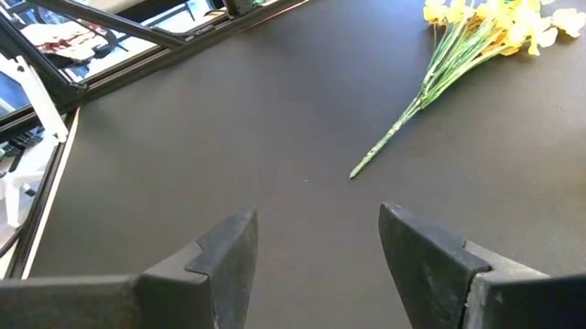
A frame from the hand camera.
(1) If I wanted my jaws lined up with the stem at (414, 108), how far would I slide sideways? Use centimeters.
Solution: Close to 9.8 centimeters to the right.
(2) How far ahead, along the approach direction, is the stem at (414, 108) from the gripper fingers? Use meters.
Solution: That'd be 0.187 meters.
